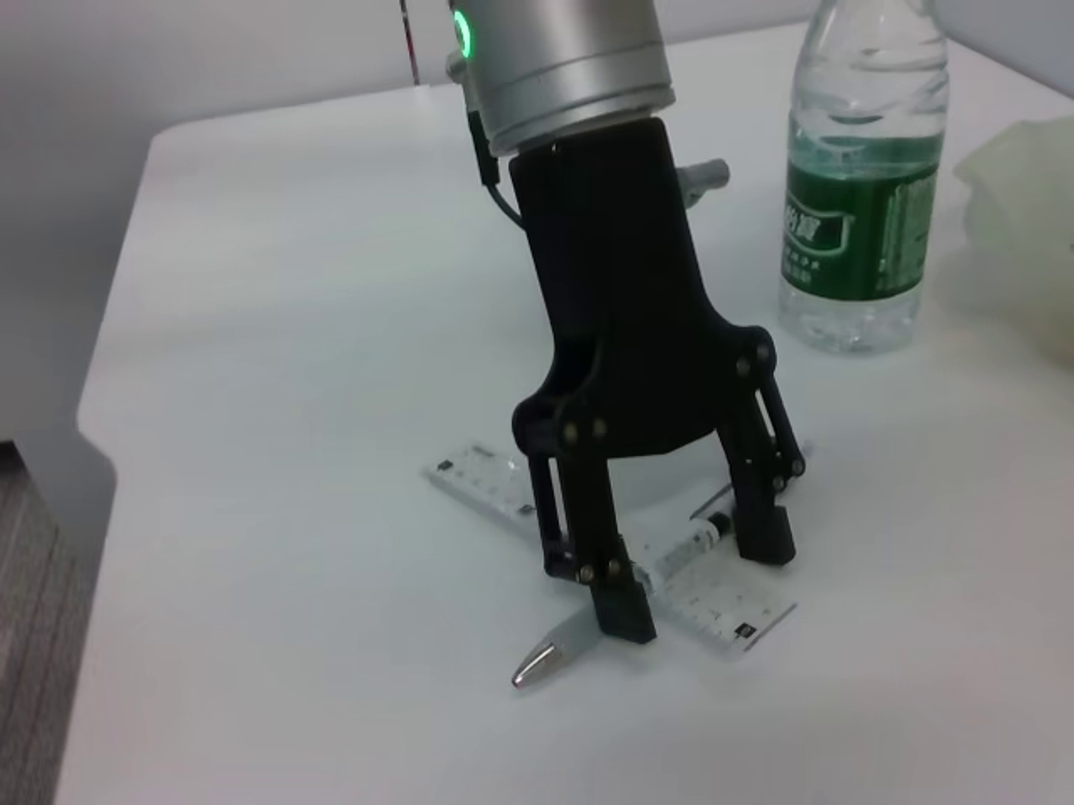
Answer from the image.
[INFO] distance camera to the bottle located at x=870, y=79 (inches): 14.9
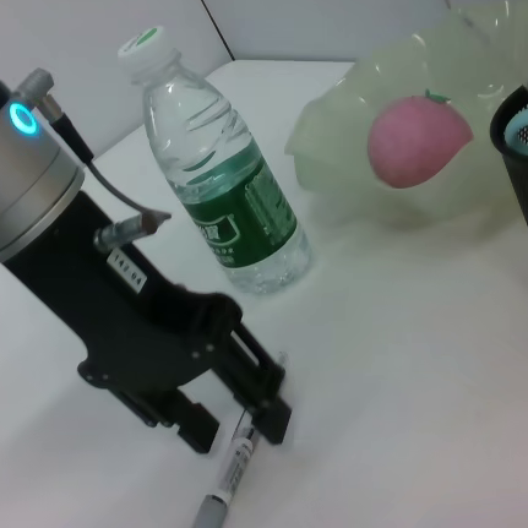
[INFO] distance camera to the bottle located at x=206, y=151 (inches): 17.1
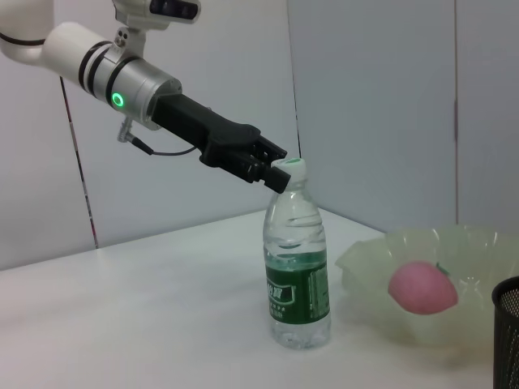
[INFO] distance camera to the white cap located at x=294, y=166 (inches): 17.2
